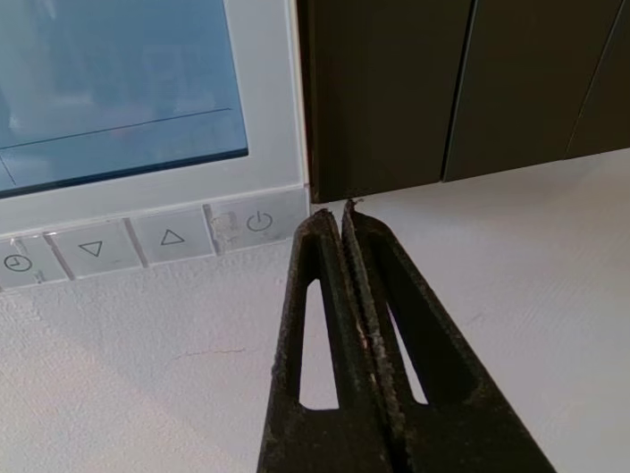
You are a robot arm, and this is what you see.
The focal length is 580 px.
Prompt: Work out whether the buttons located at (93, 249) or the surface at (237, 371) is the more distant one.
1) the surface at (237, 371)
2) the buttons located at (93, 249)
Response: 1)

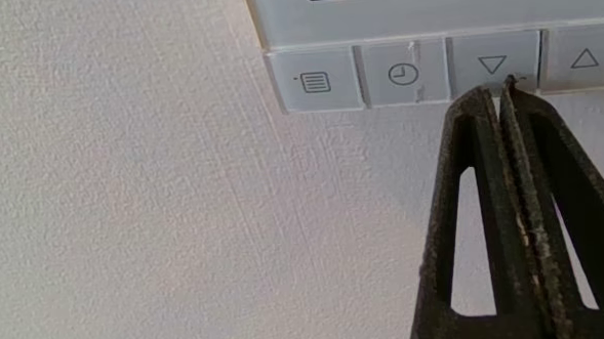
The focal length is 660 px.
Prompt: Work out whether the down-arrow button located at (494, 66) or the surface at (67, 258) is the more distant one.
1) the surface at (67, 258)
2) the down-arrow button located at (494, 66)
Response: 1)

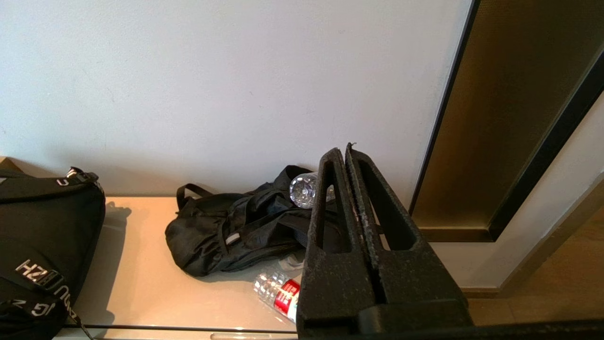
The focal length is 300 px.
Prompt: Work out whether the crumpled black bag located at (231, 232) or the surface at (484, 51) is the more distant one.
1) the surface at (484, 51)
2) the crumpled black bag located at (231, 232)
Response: 2)

